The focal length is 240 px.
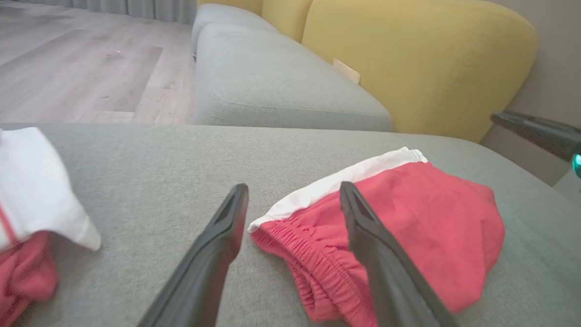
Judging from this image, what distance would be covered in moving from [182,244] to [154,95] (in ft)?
4.28

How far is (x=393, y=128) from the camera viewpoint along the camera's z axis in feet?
2.59

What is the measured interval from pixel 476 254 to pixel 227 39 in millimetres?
1058

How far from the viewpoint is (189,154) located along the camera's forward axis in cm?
28.0

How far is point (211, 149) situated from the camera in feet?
0.98

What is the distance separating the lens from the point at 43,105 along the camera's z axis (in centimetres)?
96.5

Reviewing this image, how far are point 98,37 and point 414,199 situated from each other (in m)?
2.56

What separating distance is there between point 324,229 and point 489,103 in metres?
0.80

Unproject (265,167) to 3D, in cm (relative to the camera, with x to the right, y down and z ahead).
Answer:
(-3.0, 0.5, 28.5)

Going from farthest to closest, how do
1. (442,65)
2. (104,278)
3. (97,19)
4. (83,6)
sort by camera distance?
(83,6) → (97,19) → (442,65) → (104,278)

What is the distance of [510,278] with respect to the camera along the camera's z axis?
0.23 metres

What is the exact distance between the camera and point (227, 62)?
730 millimetres

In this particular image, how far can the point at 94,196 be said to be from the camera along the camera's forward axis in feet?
0.67

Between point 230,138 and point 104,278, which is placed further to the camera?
point 230,138

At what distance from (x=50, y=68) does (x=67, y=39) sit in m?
0.68

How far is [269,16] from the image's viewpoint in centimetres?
215.6

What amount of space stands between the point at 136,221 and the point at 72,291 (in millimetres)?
60

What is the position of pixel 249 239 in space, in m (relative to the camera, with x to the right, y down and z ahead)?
(-0.035, 0.064, 0.198)

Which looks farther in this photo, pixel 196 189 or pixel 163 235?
pixel 196 189

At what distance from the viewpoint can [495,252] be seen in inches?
8.60

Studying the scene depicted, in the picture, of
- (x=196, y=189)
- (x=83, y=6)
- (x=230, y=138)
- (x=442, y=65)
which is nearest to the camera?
(x=196, y=189)

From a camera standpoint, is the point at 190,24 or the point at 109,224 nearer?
the point at 109,224

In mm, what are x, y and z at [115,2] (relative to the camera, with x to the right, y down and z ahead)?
(-2083, -1926, 2767)
